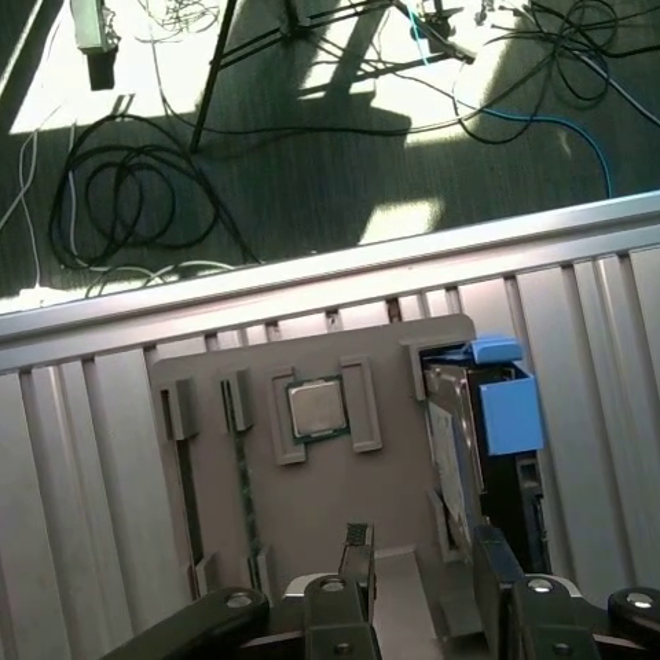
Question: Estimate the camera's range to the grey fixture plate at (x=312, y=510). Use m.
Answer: Around 0.34 metres

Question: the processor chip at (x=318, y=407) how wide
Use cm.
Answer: Around 3 centimetres

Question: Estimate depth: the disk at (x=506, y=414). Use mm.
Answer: Around 198 millimetres

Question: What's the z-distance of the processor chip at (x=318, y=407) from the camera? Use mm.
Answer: Around 337 millimetres

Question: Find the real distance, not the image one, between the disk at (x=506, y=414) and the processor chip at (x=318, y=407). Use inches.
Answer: Around 6 inches

